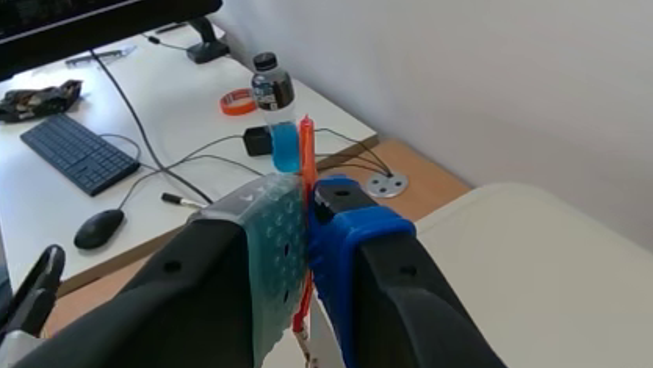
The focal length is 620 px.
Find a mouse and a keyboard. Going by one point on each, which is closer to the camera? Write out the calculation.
Mouse: pixel (102, 226), depth ≈ 108.2 cm
Keyboard: pixel (79, 152), depth ≈ 133.0 cm
Comparison: 108.2 < 133.0
Closer to the camera: mouse
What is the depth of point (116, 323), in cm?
7.5
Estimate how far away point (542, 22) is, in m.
0.767
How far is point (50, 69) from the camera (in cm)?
177.8
